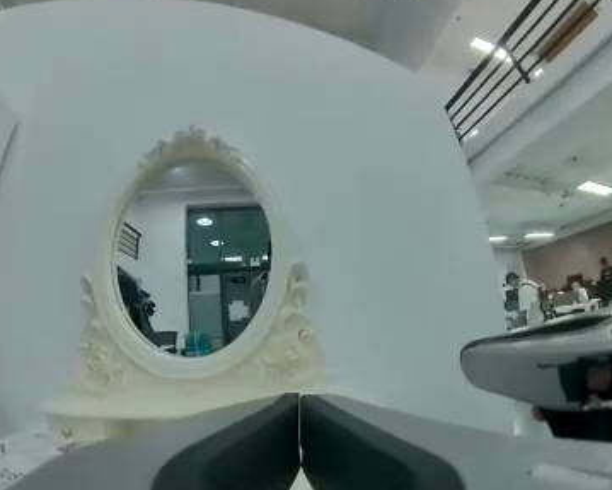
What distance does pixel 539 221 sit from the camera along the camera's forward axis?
13.717ft

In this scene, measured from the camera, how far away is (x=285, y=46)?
0.989 meters

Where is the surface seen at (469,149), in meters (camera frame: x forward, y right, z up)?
(3.322, 2.362, 1.432)

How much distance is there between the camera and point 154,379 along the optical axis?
0.531 metres

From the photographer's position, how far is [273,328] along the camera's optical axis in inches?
24.41

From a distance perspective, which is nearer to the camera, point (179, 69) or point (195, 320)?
point (195, 320)

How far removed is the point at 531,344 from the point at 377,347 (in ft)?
2.074

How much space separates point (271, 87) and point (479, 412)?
1.373 m

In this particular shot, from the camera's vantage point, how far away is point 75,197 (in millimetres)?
654

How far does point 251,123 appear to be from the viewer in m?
0.828

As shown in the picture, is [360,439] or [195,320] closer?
[360,439]

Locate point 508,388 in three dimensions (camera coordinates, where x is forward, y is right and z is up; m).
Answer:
(0.105, 0.111, -0.075)

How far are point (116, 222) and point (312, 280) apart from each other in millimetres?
586

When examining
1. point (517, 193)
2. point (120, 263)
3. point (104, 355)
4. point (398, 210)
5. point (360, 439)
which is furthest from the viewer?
point (517, 193)

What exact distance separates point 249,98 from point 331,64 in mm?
418

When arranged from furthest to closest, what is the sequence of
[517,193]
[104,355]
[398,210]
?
1. [517,193]
2. [398,210]
3. [104,355]

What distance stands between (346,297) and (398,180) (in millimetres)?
457

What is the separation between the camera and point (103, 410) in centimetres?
40.1

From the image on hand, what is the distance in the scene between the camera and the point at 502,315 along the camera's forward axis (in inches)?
31.18

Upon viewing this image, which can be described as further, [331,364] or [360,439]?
[331,364]

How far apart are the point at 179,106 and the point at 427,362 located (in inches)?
46.32

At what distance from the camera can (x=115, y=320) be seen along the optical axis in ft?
1.818

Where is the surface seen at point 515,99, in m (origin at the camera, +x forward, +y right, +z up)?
(2.397, 2.471, 1.788)
